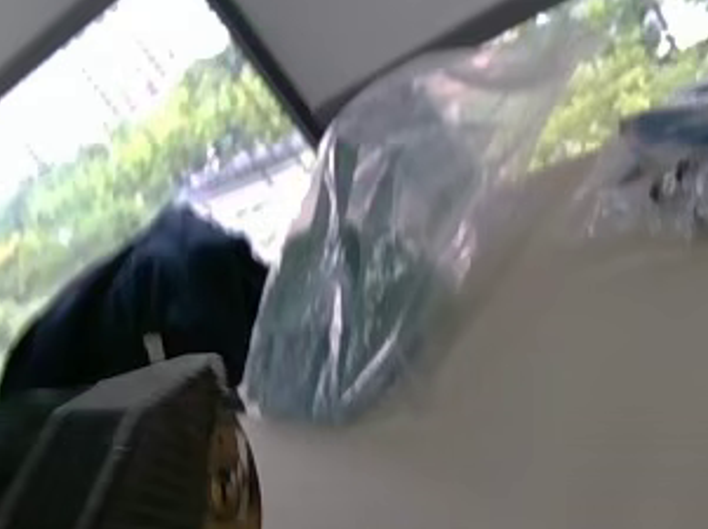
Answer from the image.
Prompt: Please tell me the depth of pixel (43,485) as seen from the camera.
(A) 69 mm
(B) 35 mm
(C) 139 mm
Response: A

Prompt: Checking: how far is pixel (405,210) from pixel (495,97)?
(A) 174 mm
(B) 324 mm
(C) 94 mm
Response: C

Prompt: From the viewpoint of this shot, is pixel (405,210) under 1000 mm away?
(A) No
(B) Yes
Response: B

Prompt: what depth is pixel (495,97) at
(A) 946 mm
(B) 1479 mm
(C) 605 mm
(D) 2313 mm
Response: C

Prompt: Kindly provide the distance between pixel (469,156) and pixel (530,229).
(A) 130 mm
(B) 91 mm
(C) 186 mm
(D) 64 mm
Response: D

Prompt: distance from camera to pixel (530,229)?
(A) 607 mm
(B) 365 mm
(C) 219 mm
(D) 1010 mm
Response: A

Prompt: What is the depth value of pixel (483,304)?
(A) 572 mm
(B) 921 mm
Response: A

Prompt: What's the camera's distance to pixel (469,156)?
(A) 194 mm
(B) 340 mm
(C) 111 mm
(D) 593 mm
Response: D

